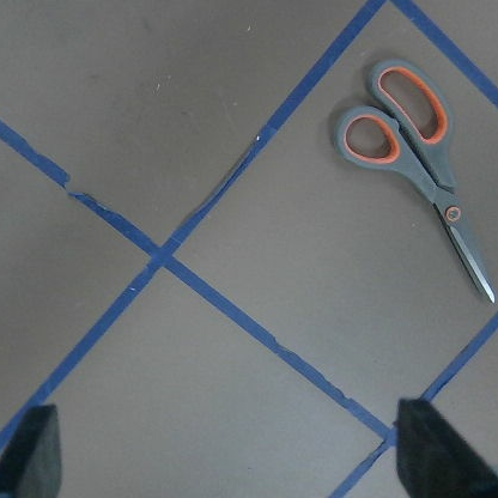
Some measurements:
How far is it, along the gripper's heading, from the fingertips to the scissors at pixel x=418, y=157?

Something like 0.239 m.

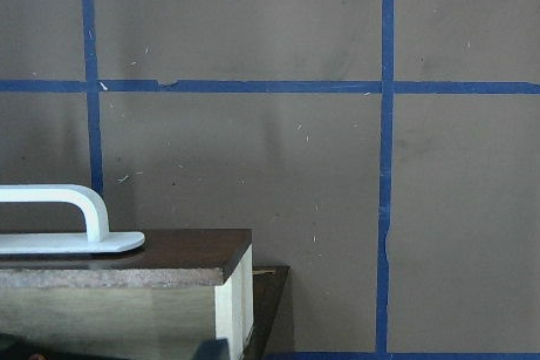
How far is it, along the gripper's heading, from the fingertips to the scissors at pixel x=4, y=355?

Something like 0.172 m.

